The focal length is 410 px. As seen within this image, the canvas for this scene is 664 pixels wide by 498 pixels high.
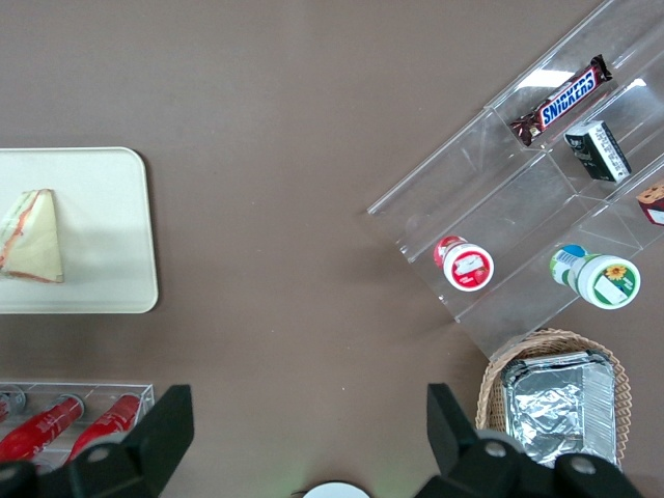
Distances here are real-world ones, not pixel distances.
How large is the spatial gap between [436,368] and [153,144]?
0.555 metres

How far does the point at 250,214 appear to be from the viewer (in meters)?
0.621

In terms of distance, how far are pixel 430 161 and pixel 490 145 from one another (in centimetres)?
8.6

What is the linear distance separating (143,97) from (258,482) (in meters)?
0.654

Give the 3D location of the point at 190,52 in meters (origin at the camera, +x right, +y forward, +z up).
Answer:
(-0.205, 0.575, 0.269)

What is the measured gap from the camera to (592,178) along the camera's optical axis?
1.891 feet

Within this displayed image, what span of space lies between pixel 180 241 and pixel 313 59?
13.07 inches

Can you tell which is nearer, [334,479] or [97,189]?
[97,189]

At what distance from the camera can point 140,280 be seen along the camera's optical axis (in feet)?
2.116

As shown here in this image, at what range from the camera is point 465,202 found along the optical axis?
0.603 meters

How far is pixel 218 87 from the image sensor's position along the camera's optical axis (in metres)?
0.584

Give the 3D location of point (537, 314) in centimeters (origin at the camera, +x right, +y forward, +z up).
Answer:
(27.3, 56.6, -9.4)

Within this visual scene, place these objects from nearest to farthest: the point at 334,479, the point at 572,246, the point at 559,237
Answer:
the point at 572,246 < the point at 559,237 < the point at 334,479

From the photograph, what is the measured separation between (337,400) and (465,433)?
2.011 ft

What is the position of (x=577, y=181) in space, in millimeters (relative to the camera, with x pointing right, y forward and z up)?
(346, 600, 94)

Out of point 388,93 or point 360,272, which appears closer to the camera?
point 388,93

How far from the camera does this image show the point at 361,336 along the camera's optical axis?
65.5 centimetres

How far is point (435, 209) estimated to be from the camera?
0.608m

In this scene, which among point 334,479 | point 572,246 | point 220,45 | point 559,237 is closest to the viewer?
point 572,246

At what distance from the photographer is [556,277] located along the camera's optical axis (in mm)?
458

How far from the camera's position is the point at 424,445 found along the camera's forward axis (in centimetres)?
69.9

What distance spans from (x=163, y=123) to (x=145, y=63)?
0.083m

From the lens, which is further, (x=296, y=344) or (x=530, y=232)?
(x=296, y=344)
